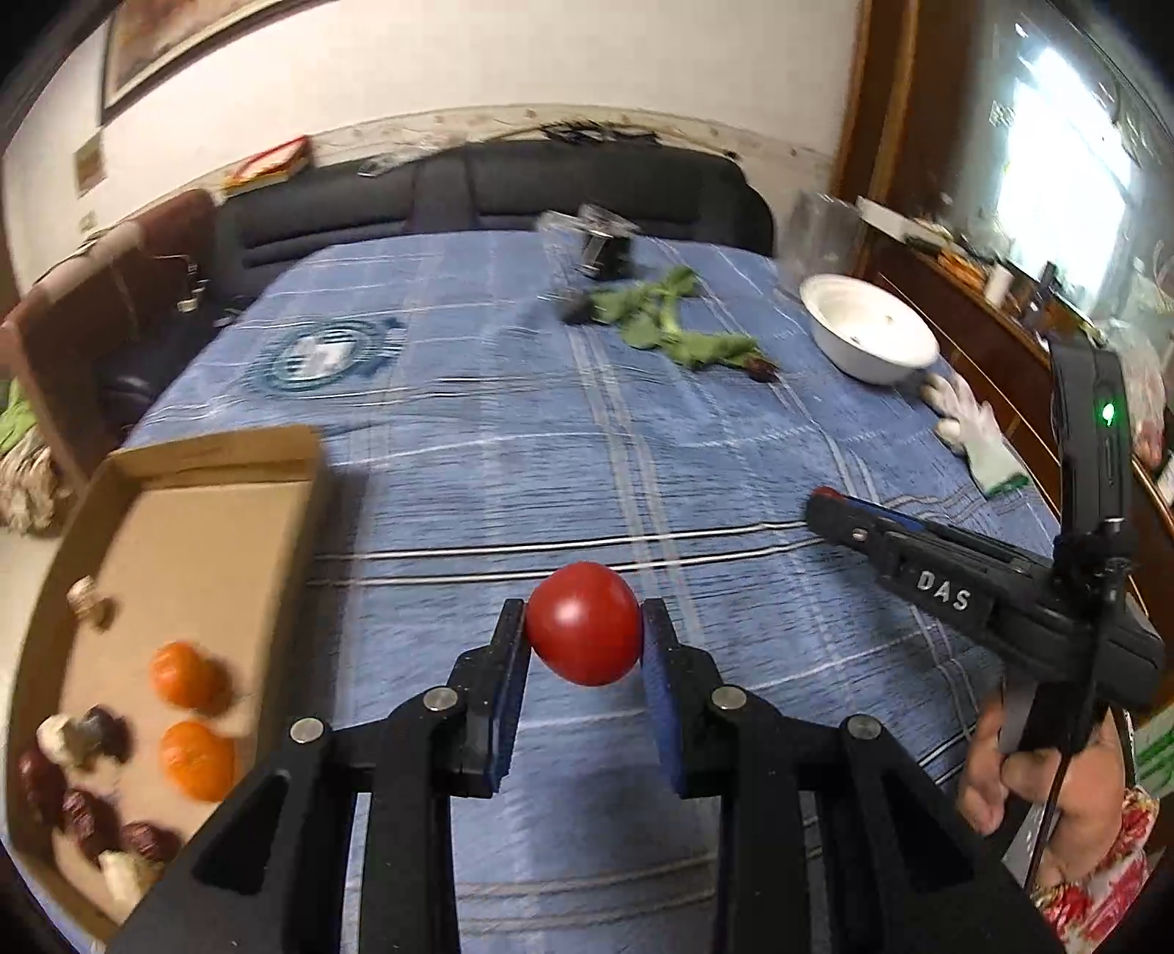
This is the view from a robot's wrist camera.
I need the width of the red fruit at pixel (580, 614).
Roughly 2.9 cm.
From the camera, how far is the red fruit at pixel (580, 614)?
Roughly 10.6 cm.
